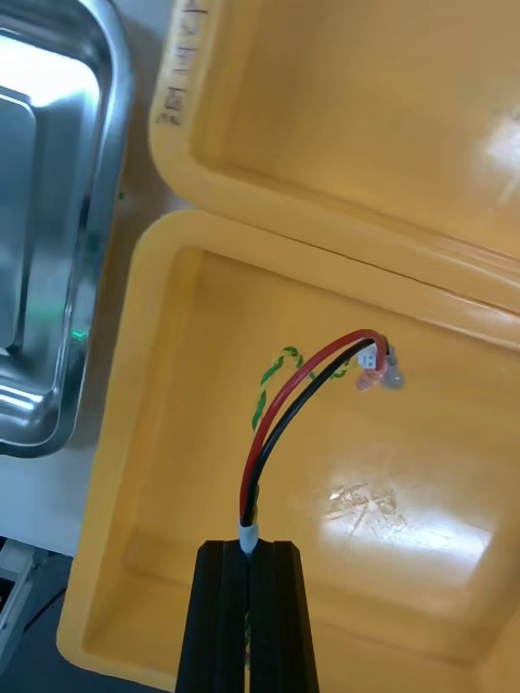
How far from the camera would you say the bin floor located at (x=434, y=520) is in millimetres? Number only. 299
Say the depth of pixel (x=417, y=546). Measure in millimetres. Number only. 309
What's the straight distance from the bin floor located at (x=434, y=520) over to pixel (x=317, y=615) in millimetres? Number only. 127
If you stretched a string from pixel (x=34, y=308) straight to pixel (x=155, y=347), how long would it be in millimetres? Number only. 108
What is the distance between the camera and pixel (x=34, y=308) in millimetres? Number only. 261
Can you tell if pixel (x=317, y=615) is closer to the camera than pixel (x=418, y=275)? No.
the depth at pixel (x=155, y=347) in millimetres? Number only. 202
